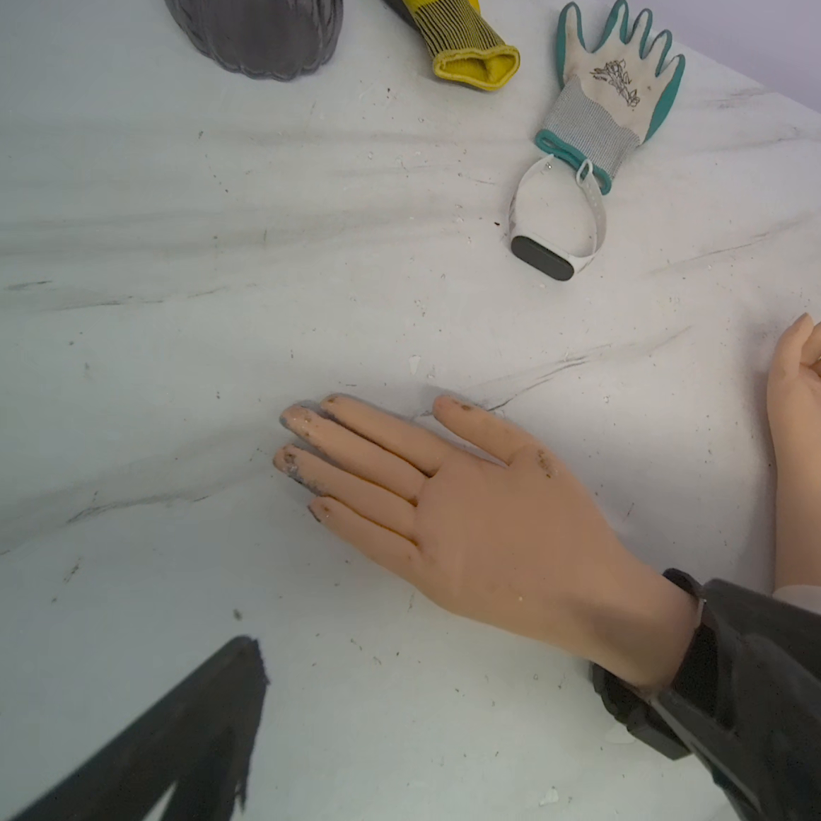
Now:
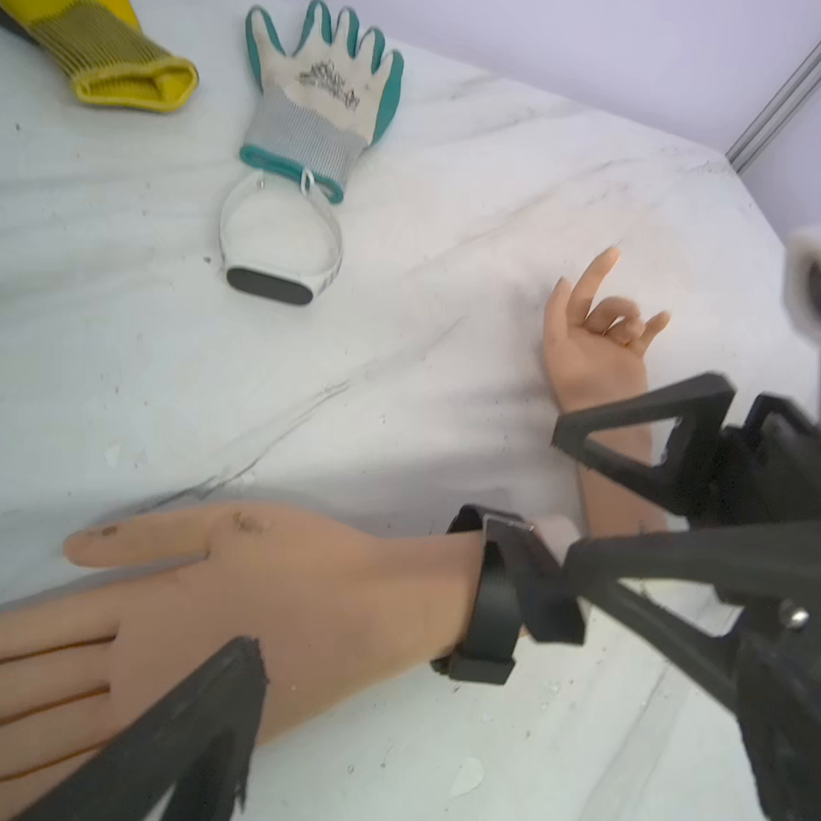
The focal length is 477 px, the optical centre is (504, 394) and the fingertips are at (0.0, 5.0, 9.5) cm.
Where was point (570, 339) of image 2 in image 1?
[800, 377]
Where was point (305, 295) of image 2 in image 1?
[567, 272]
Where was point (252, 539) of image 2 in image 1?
[542, 476]
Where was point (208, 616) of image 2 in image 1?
[492, 507]
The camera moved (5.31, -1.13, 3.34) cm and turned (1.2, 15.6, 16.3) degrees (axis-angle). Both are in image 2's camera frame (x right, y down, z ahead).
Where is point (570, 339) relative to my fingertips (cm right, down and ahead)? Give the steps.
Same point in image 1: (800, 377)
Lens distortion: small
Without the rotation = (800, 377) rotated by (-1.2, -15.6, -16.3) degrees = (631, 332)
Parallax in x = 631 − 570 = 61 px
Pixels from centre = 631 − 504 = 127 px
Depth = (focal length × move right − pixels from centre × move ahead) ÷ parallax = (477 × 5.31 − 127 × 3.34) ÷ 61 = (2532.87 − 424.18) ÷ 61 = 2108.69 ÷ 61 = 34.6 cm
Right of the camera ≈ 4.8 cm
Down from the camera ≈ -3.8 cm
From the fingertips = (right, down, depth) − fingertips = (4.8, -3.8, 34.6) − (0.0, 5.0, 9.5) = (4.8, -8.8, 25.1) cm
Would closing now pinch that exact spot? no
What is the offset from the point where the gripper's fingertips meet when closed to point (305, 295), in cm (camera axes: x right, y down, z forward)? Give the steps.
Same point in image 1: (567, 272)
Lens distortion: small
Without the rotation = (567, 272) rotated by (-1.2, -15.6, -16.3) degrees = (402, 287)
Parallax in x = 402 − 305 = 97 px
Pixels from centre = 402 − 504 = -102 px
Depth = (focal length × move right − pixels from centre × move ahead) ÷ parallax = (477 × 5.31 − (-102) × 3.34) ÷ 97 = (2532.87 − (-340.68)) ÷ 97 = 2873.55 ÷ 97 = 29.6 cm
Right of the camera ≈ -12.4 cm
Down from the camera ≈ -5.8 cm
From the fingertips = (right, down, depth) − fingertips = (-12.4, -5.8, 29.6) − (0.0, 5.0, 9.5) = (-12.4, -10.8, 20.1) cm
Would closing now pinch that exact spot? no
